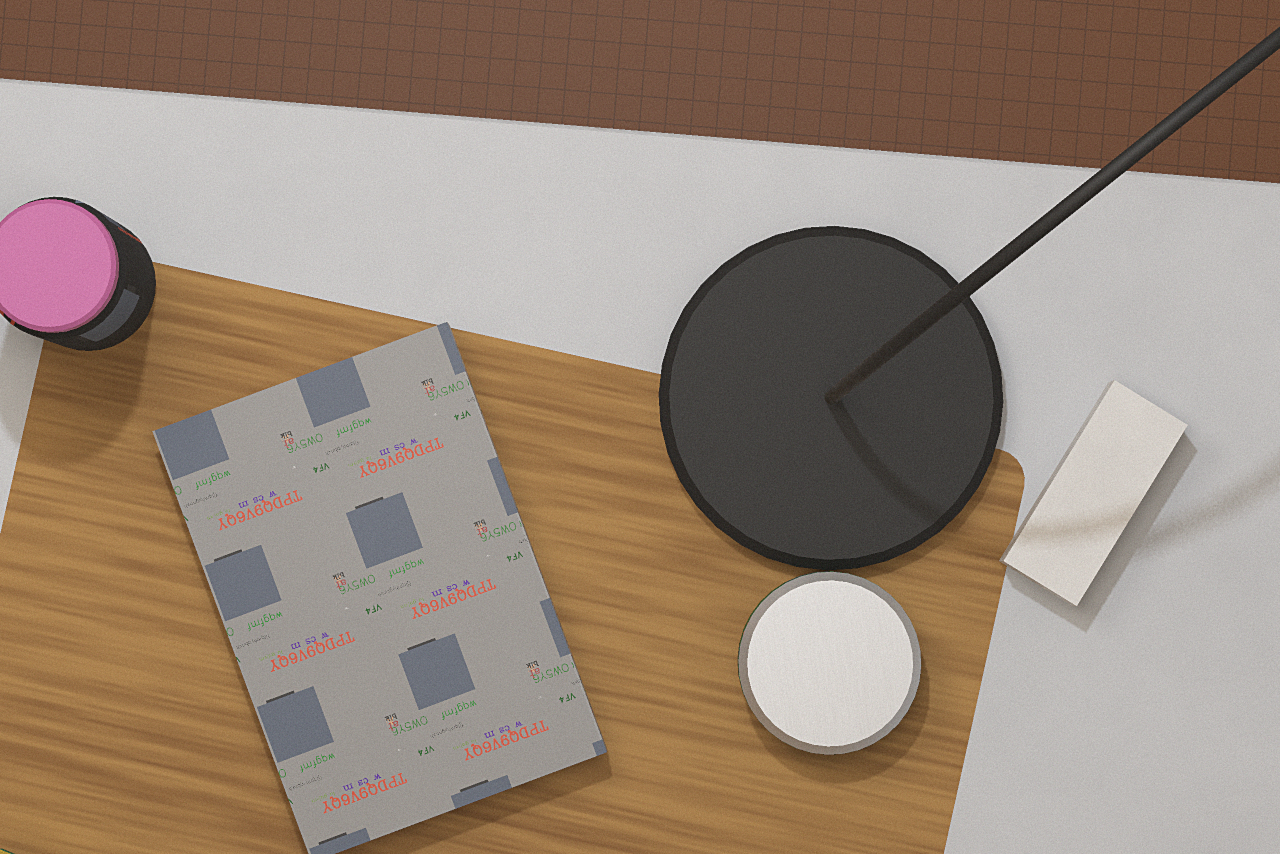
> If I'm looking through this camera, how far away is the can at (829, 662)?
211 cm.
> Estimate depth: the block at (1093, 493).
211 cm.
> Find the real distance, not the image one, between the can at (829, 662) and the jar at (73, 275).
40 cm.
